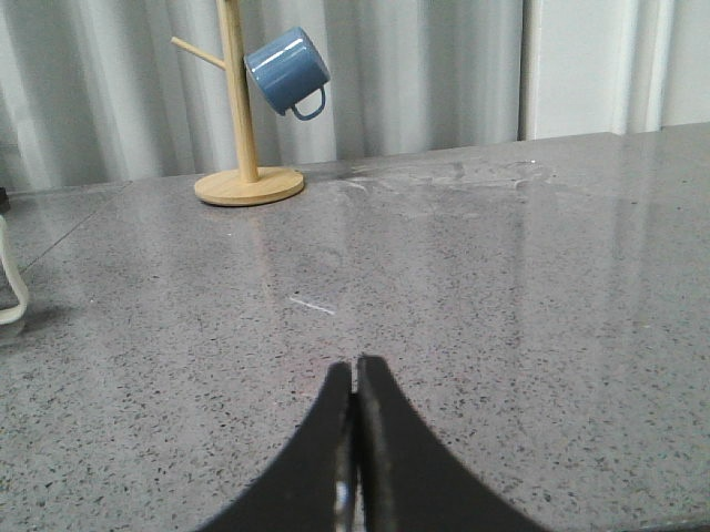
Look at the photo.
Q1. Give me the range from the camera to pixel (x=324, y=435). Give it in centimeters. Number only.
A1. 8.3

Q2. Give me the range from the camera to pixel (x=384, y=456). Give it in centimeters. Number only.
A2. 7.7

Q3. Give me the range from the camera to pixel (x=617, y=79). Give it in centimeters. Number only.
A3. 76.3

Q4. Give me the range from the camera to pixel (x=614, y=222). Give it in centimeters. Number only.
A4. 47.1

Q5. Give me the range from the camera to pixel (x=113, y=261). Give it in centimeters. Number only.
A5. 47.4

